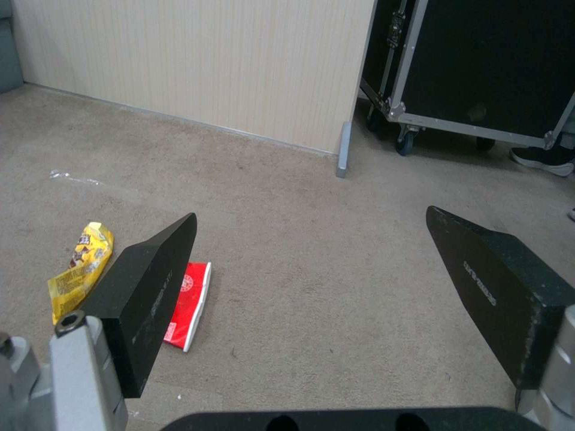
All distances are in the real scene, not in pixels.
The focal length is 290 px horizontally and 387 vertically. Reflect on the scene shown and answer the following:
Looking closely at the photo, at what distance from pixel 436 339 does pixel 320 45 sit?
742mm

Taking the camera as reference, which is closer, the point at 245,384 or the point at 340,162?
the point at 245,384

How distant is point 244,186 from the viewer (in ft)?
2.953

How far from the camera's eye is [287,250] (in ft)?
2.441

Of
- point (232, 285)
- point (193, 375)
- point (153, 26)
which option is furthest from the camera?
point (153, 26)

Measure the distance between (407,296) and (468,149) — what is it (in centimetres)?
106.4

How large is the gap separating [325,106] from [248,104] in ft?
0.929

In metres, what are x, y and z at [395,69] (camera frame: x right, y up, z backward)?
(0.404, 0.424, -1.118)

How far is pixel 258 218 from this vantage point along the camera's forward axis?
0.809 meters

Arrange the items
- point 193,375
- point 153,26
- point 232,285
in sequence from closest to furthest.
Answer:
point 193,375
point 232,285
point 153,26

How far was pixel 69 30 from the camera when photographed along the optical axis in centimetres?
99.9

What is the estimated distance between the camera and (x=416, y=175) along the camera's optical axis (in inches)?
45.91

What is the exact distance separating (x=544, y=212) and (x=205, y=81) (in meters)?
1.372

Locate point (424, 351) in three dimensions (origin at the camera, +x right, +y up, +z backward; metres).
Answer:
(0.282, -0.212, -0.610)

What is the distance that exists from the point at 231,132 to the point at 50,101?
636 millimetres

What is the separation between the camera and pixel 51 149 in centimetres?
84.5

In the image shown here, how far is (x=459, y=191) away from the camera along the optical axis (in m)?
1.146

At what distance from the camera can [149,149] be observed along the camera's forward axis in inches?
37.10

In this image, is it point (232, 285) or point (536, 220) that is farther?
point (536, 220)

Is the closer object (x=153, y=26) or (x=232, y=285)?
(x=232, y=285)

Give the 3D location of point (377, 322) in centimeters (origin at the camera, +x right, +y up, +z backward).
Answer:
(19.2, -17.4, -64.1)

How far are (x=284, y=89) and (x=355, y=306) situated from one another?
643 millimetres

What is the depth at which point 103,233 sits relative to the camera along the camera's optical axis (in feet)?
2.107
